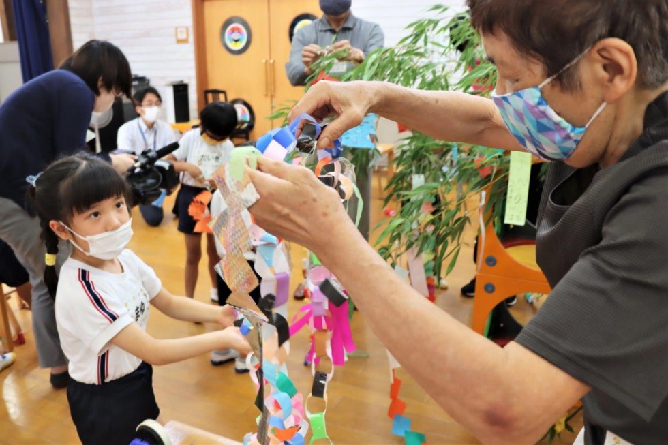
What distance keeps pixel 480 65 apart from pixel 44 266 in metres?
1.97

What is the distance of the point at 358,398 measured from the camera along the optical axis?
7.80ft

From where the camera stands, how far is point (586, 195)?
737 millimetres

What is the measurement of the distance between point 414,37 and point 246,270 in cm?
155

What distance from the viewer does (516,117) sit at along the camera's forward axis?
829mm

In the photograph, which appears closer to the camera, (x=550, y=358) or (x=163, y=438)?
(x=550, y=358)

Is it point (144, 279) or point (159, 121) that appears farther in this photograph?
point (159, 121)

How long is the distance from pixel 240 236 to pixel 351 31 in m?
2.65

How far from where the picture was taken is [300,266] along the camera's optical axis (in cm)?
380

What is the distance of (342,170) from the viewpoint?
1166mm

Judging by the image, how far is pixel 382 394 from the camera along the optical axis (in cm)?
240

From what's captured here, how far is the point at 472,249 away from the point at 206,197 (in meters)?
2.18

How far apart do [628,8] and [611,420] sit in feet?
1.99

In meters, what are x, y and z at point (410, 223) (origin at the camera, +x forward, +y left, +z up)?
(1.90, -0.28, 0.00)

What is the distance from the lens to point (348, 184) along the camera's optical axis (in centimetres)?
106

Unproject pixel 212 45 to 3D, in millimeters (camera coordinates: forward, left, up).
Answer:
(6969, 1625, 2367)

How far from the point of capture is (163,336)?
2.89 m

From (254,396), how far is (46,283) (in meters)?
1.03

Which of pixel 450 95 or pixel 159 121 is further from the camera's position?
pixel 159 121

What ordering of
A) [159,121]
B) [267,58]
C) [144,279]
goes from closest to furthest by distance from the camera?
1. [144,279]
2. [159,121]
3. [267,58]

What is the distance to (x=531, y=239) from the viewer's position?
2.51 meters

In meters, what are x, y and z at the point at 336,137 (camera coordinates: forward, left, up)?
(1.00, 0.00, 0.16)

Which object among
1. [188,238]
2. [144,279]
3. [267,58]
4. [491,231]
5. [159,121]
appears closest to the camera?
[144,279]
